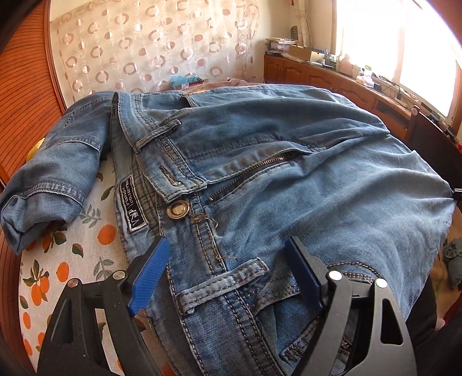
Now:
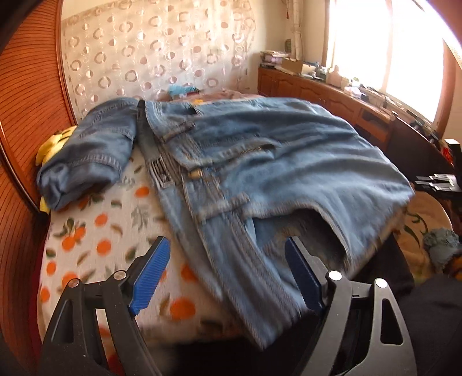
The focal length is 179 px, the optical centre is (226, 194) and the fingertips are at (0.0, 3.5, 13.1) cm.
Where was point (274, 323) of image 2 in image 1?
out of view
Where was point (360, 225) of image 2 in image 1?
[411, 279]
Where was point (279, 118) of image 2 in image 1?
[302, 110]
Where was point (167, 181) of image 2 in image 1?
[138, 221]
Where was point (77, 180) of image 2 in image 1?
[29, 219]
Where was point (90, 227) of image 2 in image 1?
[53, 278]
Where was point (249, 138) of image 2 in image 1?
[263, 142]
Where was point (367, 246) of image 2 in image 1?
[412, 305]
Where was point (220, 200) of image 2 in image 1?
[218, 267]
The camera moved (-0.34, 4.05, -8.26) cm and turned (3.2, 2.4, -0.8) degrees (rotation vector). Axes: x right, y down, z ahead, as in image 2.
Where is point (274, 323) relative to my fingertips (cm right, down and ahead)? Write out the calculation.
Same point in image 1: out of view, so can't triangulate
Depth ≈ 9.6 cm
Right of the camera ≈ 3.3 cm
Down from the camera ≈ 8.8 cm
Offset = (right, down, depth) - fingertips = (3.3, 8.8, 9.6) - (0.0, 3.5, 13.1) = (3.3, 5.3, -3.5) cm
Between the fingers? no
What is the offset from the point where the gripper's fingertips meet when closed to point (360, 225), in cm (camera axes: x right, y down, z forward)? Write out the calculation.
Same point in image 1: (411, 279)
Lens distortion: too large to triangulate
Depth ≈ 15.4 cm
Right of the camera ≈ 14.7 cm
Down from the camera ≈ 3.4 cm
Offset = (right, down, depth) - fingertips = (14.7, 3.4, 15.4) - (0.0, 3.5, 13.1) = (14.7, -0.1, 2.3) cm
Between the fingers? no
